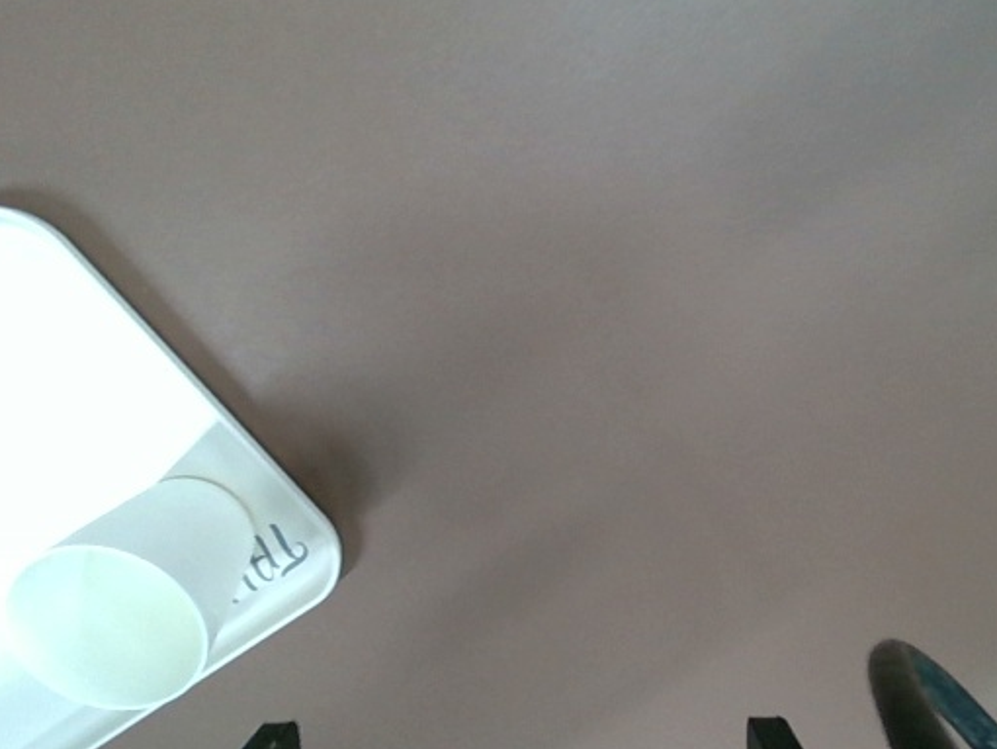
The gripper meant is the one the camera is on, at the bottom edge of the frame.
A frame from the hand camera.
- the cup left/right of gripper: left
- forward gripper travel left to the cup: 6.5 inches
